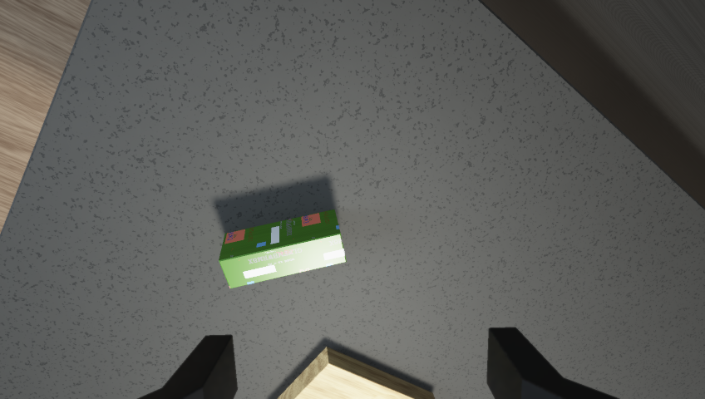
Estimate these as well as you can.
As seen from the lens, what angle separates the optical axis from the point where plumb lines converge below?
about 29°
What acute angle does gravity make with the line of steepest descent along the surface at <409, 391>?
about 1°
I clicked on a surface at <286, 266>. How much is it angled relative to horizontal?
about 0°
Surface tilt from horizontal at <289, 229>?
about 90°
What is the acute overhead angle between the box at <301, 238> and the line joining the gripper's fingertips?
about 7°
